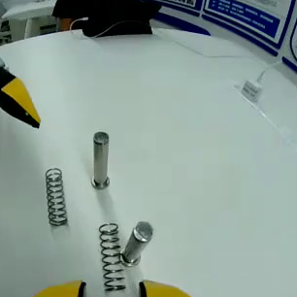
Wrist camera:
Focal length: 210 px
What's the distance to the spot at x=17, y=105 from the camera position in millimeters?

roughly 135 millimeters

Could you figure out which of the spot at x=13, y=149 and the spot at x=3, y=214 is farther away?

the spot at x=13, y=149

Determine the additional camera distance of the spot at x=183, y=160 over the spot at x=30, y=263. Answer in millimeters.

roughly 107 millimeters

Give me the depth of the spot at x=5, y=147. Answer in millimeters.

roughly 192 millimeters

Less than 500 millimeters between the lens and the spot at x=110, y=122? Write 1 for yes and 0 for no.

1

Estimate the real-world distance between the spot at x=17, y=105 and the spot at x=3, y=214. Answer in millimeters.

roughly 97 millimeters

